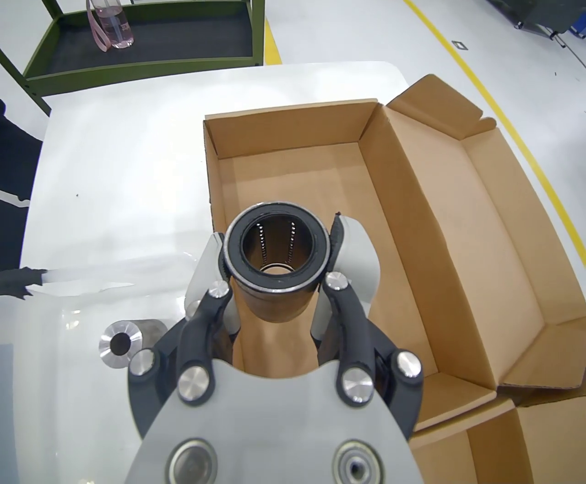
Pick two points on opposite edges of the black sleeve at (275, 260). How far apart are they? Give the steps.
Real size ≈ 5.0 cm
Edge pixels: (236, 281), (328, 233)
Size in pixels = √((328 - 236)² + (281 - 233)²) = 104 px
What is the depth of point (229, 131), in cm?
25.5
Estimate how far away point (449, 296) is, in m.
0.202
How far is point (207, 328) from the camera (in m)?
0.073
